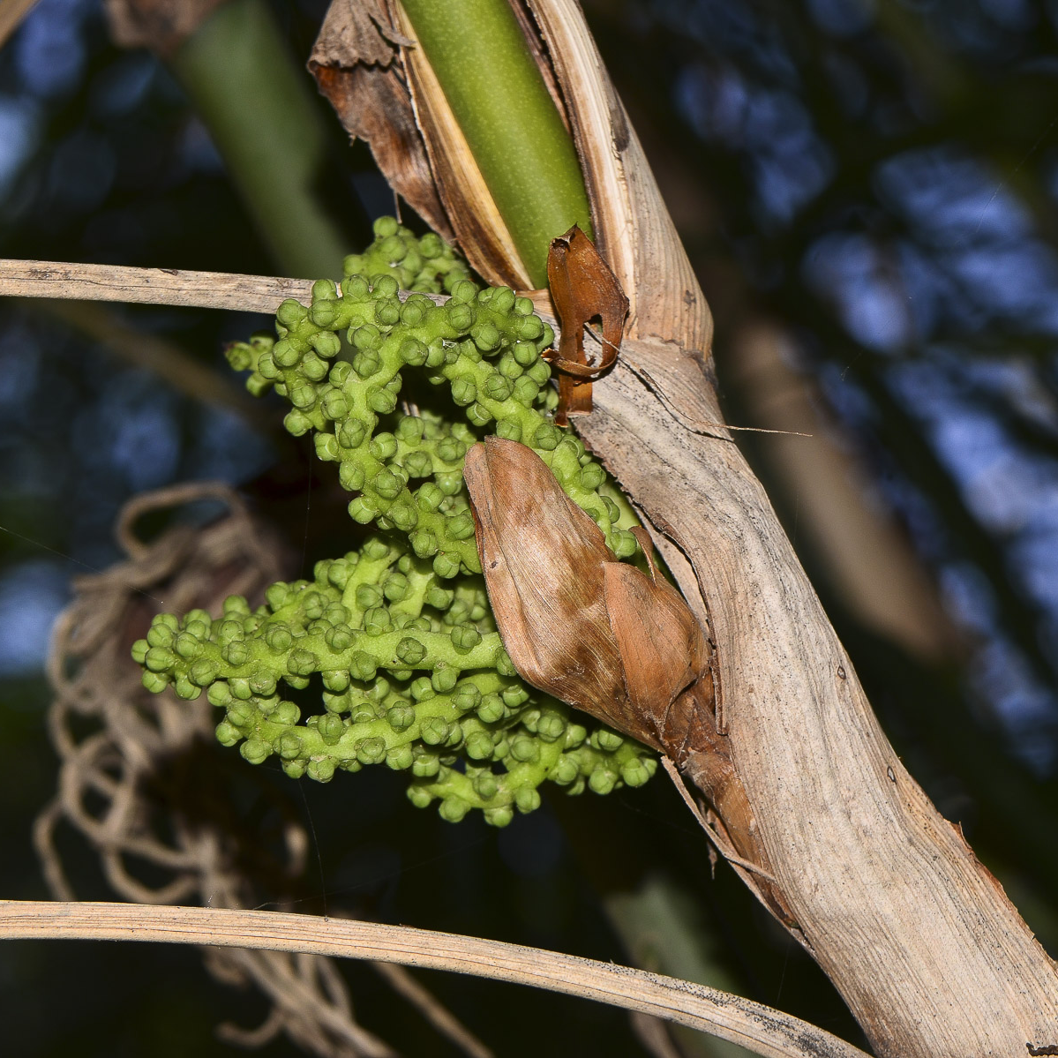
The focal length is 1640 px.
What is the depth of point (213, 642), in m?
0.193
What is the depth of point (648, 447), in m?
0.195
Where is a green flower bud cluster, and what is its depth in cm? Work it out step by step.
Location: (415, 564)
Endpoints: (401, 228), (410, 796)
Size in pixels = √((410 - 401)² + (796 - 228)²) = 568 px
Physical size ≈ 6.7 cm
Depth = focal length · physical size / size in pixels = 1640 · 6.7 / 568 = 19.3 cm
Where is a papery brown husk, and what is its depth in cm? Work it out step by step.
Location: (602, 626)
Endpoints: (468, 453), (787, 916)
Size in pixels = √((787 - 468)² + (916 - 453)²) = 562 px
Physical size ≈ 6.4 cm
Depth = focal length · physical size / size in pixels = 1640 · 6.4 / 562 = 18.7 cm
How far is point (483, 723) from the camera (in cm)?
19.9
